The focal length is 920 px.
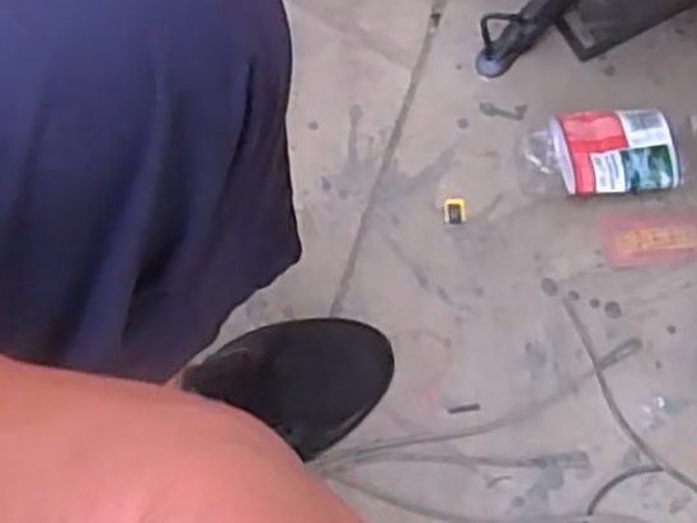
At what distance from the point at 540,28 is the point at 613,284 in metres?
0.234

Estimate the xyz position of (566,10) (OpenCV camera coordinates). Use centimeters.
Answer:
(18.9, -21.7, 79.8)

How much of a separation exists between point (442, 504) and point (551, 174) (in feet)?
0.941

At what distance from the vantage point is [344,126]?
80.4 centimetres

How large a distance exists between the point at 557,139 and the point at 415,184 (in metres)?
0.124

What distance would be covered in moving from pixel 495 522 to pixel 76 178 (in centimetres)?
51.6

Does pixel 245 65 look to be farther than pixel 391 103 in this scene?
No

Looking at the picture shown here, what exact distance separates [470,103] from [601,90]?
4.73 inches

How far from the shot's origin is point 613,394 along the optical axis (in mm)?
726

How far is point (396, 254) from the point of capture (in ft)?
2.505

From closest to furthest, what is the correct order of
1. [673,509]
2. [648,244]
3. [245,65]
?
1. [245,65]
2. [673,509]
3. [648,244]

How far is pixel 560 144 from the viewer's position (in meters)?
0.761

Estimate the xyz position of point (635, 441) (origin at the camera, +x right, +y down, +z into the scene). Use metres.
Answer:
(0.222, 0.139, 0.712)

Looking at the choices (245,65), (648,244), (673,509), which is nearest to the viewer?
(245,65)

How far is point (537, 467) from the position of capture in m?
0.708

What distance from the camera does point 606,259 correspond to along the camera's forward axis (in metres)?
0.762

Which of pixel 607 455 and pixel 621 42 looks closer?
pixel 607 455

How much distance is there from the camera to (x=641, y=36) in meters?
0.830

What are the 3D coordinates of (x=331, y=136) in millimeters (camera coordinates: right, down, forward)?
(-14, -108, 801)

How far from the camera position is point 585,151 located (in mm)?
755

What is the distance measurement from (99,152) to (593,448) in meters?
0.543

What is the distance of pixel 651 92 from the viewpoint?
2.699ft
